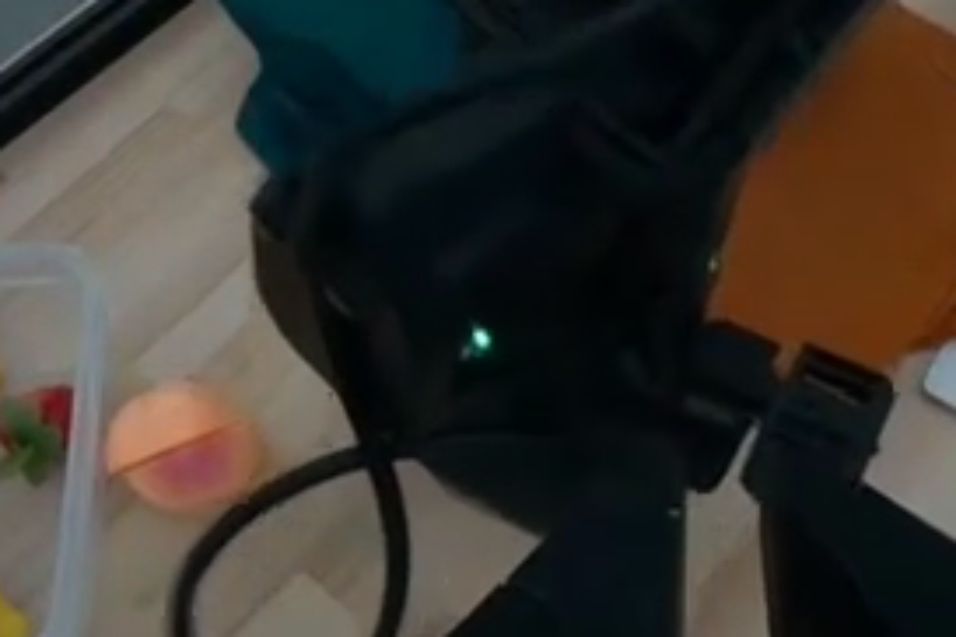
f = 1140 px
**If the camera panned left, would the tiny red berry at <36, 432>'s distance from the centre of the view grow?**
no

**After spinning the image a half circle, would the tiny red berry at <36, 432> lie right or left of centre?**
right

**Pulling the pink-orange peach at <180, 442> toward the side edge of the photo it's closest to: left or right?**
left

